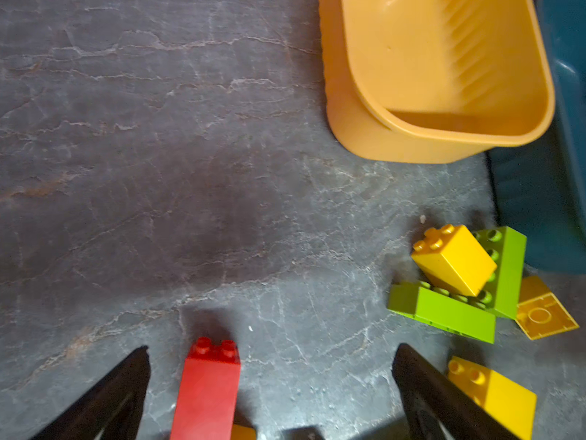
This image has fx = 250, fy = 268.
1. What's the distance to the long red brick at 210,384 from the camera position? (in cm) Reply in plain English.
About 13.4 centimetres.
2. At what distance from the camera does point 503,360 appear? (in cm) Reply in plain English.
It's about 22.7 centimetres away.
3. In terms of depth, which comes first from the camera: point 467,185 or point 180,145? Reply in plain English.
Going with point 180,145.
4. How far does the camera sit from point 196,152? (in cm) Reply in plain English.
Close to 18.7 centimetres.
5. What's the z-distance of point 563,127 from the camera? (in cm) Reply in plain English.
I'd say 19.3 centimetres.
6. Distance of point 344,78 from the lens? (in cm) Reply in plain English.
Somewhere near 16.6 centimetres.
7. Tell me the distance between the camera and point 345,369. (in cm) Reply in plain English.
The camera is 18.8 centimetres from point 345,369.
